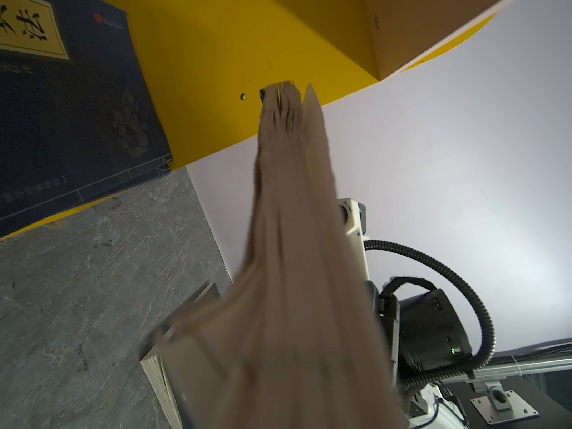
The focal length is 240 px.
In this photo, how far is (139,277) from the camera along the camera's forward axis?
381 millimetres

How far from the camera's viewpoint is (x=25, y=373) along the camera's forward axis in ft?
0.773

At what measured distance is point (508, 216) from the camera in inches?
22.71

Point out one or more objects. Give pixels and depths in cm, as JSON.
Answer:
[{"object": "navy book", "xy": [72, 114], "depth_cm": 16.1}]

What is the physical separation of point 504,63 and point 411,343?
0.592 m

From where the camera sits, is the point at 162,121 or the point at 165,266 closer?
the point at 162,121

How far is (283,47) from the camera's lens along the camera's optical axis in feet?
0.710

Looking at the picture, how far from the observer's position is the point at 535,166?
21.35 inches

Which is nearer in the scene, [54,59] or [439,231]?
[54,59]

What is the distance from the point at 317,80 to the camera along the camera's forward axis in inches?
8.69

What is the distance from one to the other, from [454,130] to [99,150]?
0.647 metres

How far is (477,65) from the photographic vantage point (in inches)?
19.88

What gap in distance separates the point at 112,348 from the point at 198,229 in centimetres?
28.1

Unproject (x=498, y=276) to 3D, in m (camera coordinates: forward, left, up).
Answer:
(0.616, -0.536, -0.147)

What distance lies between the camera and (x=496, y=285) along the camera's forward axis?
622mm

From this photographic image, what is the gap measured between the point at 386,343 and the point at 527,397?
2.651 ft

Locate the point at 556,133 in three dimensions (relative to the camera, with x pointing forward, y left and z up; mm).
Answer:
(521, -581, 163)

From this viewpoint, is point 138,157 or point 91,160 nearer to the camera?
point 91,160
